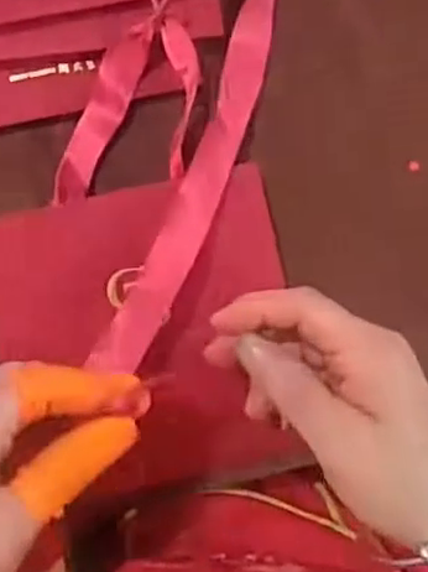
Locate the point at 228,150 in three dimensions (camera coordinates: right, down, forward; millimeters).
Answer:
(7, -65, 367)

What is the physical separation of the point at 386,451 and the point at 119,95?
0.652 feet

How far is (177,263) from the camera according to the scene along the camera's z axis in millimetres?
346

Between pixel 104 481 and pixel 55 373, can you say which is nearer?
pixel 55 373

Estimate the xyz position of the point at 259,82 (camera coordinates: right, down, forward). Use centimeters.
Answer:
(2.3, -10.1, 37.8)

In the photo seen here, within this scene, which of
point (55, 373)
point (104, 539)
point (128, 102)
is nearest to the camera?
point (55, 373)

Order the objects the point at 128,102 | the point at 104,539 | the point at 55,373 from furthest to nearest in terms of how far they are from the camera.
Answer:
the point at 104,539, the point at 128,102, the point at 55,373

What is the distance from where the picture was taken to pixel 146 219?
36.8 cm

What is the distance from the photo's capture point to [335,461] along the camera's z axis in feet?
0.989

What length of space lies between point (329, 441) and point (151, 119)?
177 mm

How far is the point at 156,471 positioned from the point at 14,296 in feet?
0.400

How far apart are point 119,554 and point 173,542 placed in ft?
0.091

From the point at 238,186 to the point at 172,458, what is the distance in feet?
0.484

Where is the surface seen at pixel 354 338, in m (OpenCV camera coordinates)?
(0.053, 0.019, 0.302)

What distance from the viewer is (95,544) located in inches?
16.31

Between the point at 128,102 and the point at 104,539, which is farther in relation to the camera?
the point at 104,539

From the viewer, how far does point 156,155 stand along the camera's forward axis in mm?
384

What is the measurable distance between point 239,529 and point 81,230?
174 mm

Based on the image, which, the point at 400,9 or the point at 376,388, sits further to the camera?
the point at 400,9

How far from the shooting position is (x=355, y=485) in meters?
0.300

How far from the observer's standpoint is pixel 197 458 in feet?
1.374

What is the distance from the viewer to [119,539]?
16.37 inches

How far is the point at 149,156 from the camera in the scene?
384mm
